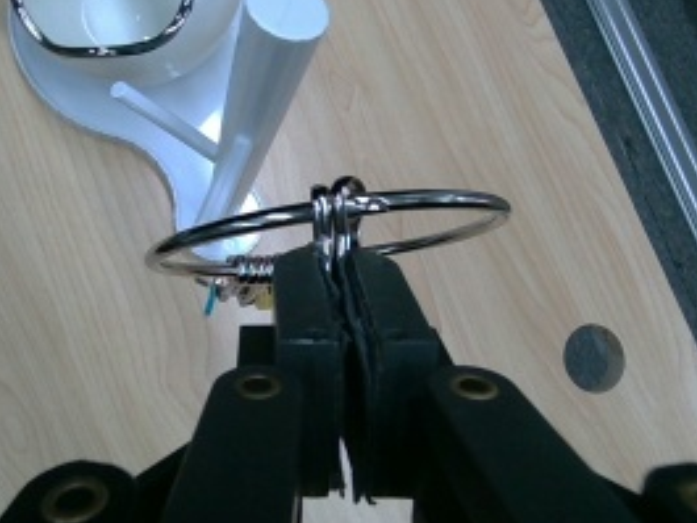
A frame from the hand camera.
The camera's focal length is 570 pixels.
Give the pixel coordinates of the upright post. If something is missing from the image, reply "missing". -> (272, 61)
